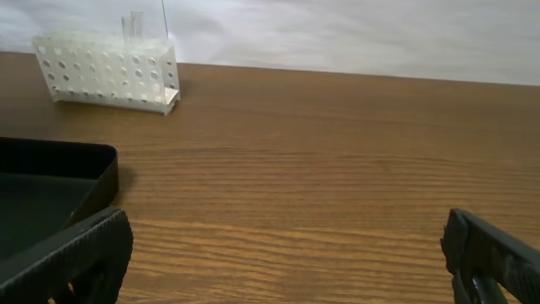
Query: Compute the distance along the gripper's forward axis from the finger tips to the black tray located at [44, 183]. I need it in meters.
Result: Approximately 0.190 m
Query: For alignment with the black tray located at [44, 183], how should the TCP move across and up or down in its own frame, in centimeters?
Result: Left: 25.6 cm; down: 13.5 cm
